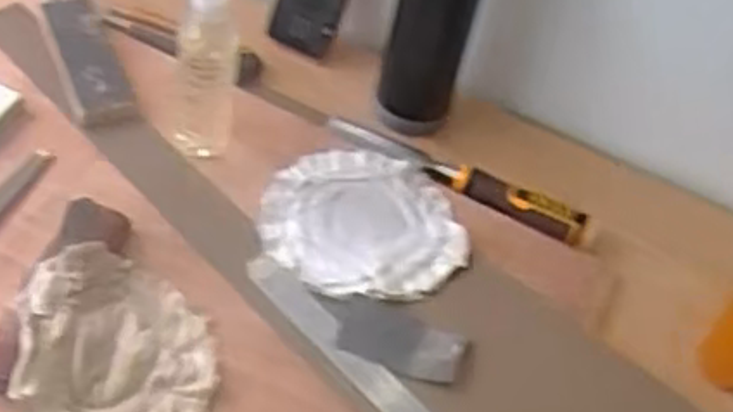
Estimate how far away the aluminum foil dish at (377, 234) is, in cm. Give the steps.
Opposite edges: (257, 229), (465, 229)
Physical size ≈ 19.4 cm
Size in the image = 465 − 257 = 208 px
Focal length ≈ 1090 px
Distance from the camera = focal length × physical size ÷ size in the image = 1090 × 19.4 ÷ 208 = 101.7 cm
